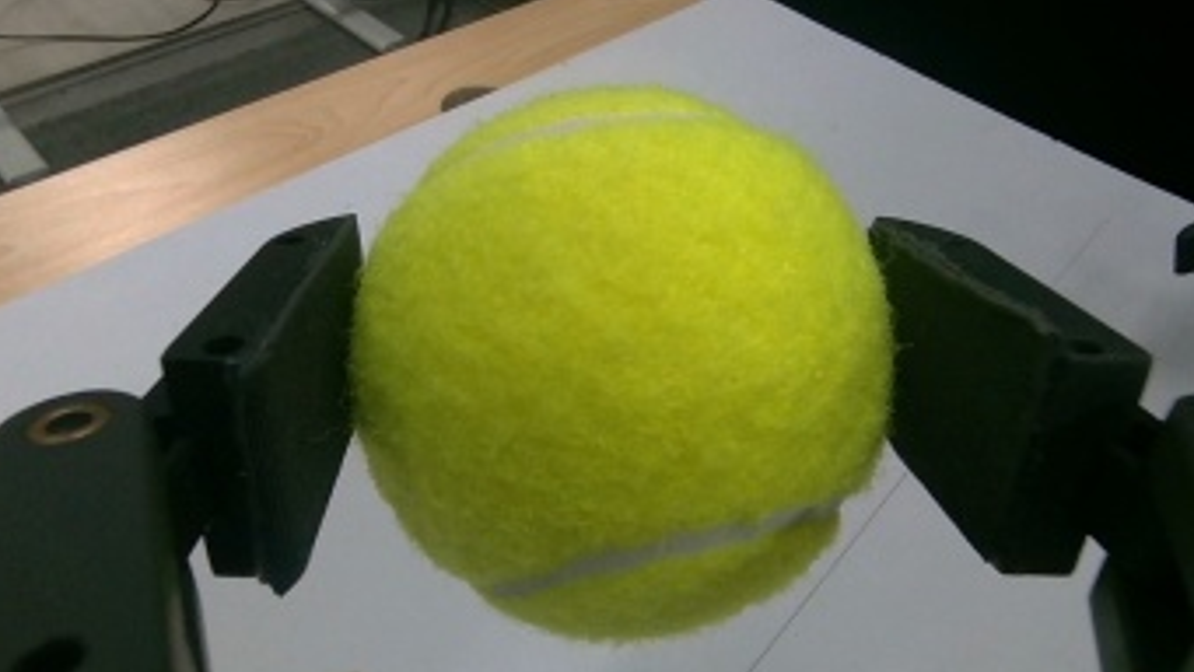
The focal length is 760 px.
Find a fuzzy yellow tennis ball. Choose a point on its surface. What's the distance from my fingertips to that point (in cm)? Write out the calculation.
Where the fingertips would meet: at (596, 302), depth ~ 10.8 cm
Fuzzy yellow tennis ball: at (625, 351), depth ~ 7.9 cm
Ahead = object depth - fingertip depth = 7.9 - 10.8 = -2.9 cm
Right of the fingertips ~ 0.2 cm
Down from the fingertips ~ 0.6 cm
Straight-line distance = sqrt(ahead**2 + right**2 + down**2) = sqrt((-2.9)**2 + 0.2**2 + 0.6**2) = 3.0 cm
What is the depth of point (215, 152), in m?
0.423
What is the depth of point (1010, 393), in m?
0.082
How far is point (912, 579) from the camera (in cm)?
26.8
